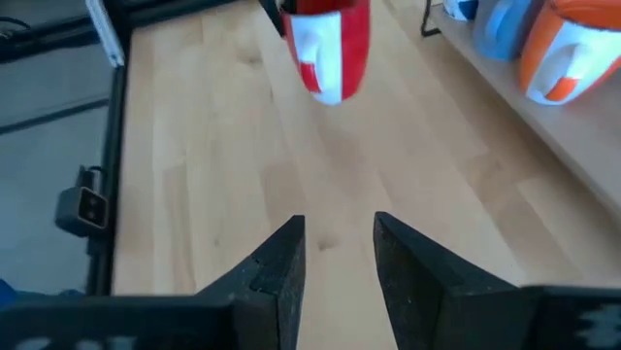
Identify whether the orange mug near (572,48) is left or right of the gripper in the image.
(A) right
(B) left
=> A
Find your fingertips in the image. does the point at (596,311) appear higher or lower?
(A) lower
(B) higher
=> A
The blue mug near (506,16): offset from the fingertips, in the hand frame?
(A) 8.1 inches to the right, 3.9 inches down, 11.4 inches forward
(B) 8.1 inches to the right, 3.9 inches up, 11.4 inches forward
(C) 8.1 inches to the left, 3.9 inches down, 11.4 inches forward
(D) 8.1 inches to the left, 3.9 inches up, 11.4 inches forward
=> B
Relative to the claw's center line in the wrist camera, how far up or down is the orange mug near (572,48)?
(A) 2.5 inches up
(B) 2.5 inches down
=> A
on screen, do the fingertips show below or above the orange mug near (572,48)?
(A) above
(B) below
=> B
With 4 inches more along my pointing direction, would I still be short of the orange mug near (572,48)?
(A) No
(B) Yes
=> B
